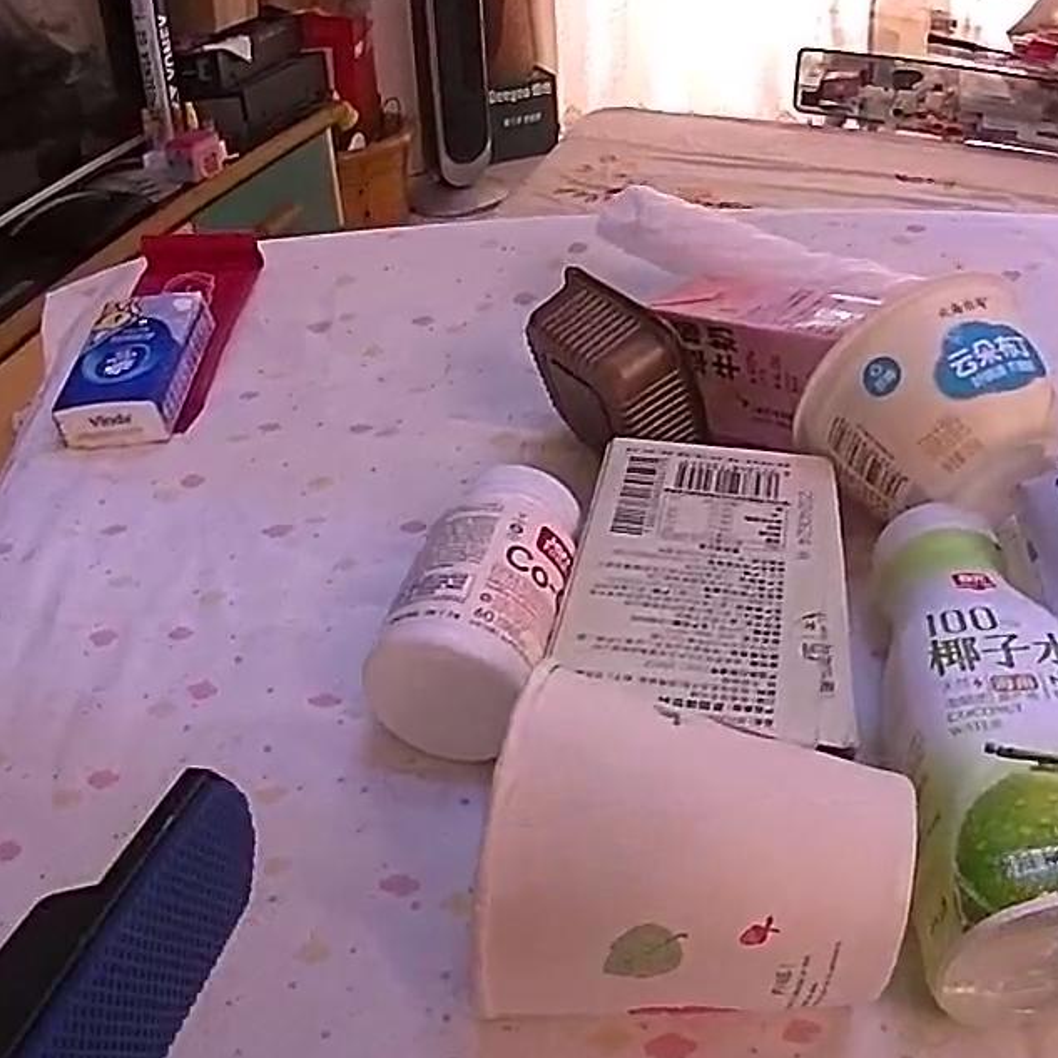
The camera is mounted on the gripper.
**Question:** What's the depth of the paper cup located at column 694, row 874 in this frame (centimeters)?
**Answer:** 19

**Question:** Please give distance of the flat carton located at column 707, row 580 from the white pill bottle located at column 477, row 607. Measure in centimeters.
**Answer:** 7

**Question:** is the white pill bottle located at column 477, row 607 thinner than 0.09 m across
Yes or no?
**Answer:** yes

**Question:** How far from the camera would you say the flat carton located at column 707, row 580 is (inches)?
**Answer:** 11

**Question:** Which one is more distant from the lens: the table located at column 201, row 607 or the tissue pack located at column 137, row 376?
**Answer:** tissue pack

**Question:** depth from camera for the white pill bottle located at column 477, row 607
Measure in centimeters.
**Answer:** 26

